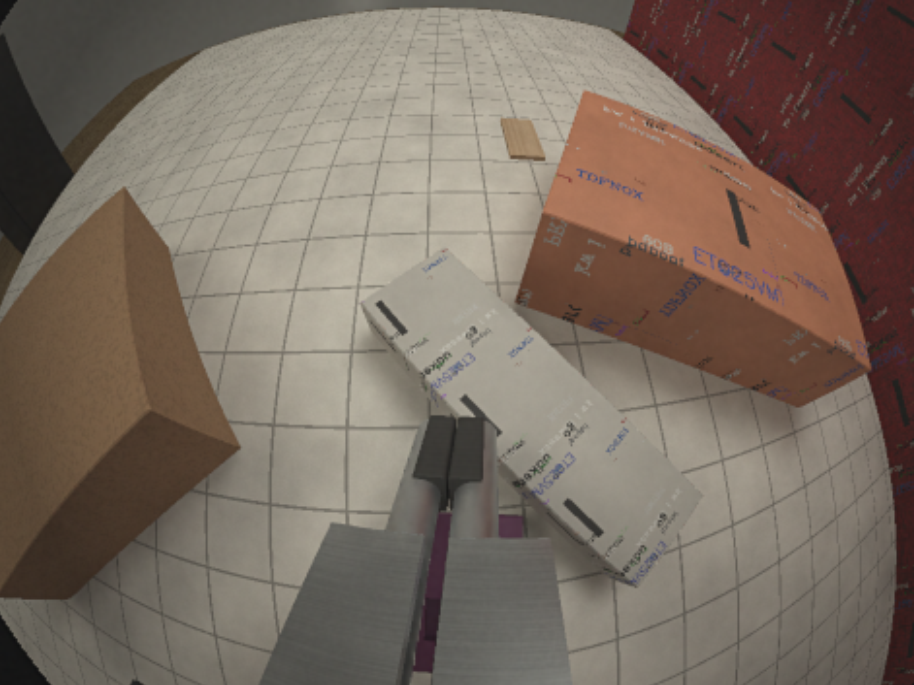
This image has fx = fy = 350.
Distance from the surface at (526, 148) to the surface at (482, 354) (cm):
22 cm
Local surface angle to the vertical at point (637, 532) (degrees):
90°
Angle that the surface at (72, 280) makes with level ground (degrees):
0°
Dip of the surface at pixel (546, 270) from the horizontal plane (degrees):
90°
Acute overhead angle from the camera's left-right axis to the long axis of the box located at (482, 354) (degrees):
49°
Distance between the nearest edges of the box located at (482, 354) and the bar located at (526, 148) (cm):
15 cm
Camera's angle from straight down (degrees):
25°
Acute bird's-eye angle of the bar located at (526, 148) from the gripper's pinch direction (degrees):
84°
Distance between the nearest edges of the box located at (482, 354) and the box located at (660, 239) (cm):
2 cm
